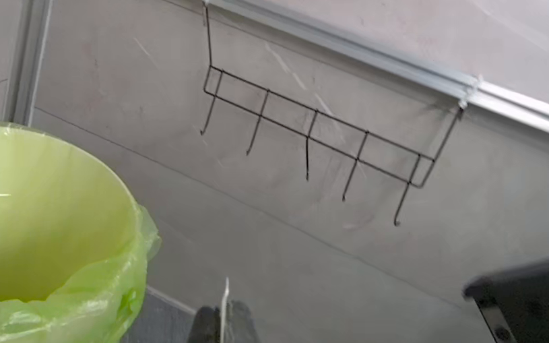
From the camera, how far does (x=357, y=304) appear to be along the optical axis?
788 millimetres

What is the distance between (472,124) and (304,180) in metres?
0.24

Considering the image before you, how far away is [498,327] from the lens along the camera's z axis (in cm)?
20.4

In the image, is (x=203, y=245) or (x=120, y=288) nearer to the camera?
(x=120, y=288)

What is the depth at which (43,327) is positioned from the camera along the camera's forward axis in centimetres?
30.5

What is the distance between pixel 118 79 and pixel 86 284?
440 millimetres

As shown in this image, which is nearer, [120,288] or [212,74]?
[120,288]

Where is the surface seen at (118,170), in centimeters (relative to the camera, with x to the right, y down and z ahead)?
(-27.6, -0.5, 77.9)

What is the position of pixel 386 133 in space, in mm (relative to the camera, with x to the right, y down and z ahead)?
(157, -56, 673)

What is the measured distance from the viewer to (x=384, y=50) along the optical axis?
0.61 m

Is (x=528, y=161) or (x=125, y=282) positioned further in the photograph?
(x=528, y=161)

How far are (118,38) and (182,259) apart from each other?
376 mm

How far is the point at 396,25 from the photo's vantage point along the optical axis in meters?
0.62

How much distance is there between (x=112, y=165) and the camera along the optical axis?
77.8 cm

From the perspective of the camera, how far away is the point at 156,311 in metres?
0.76

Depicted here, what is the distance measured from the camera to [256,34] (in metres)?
0.65

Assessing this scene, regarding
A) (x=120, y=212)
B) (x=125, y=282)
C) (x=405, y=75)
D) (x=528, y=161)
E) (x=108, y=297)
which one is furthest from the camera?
(x=528, y=161)

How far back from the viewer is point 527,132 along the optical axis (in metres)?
0.64

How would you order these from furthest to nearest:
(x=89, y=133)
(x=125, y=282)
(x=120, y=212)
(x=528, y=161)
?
(x=89, y=133) > (x=528, y=161) > (x=120, y=212) > (x=125, y=282)

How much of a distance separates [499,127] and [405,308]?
29.9cm

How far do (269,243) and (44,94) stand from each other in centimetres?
45.8

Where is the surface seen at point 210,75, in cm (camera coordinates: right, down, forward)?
(-10.2, -14.2, 68.6)

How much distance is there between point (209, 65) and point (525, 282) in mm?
560
